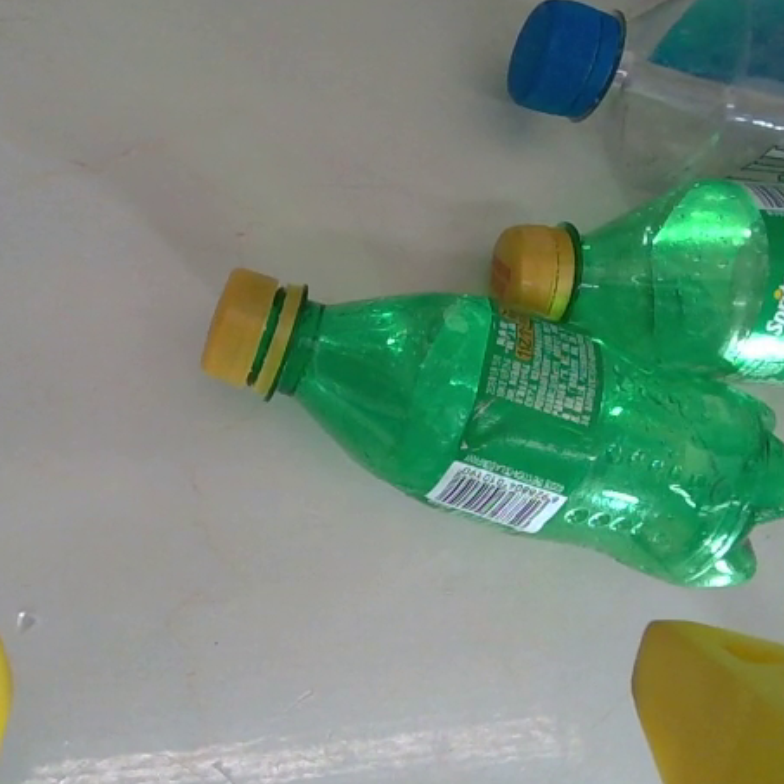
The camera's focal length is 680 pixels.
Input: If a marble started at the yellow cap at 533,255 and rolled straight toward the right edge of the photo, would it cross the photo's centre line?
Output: no
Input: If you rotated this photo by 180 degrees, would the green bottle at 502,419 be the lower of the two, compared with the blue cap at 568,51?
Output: no
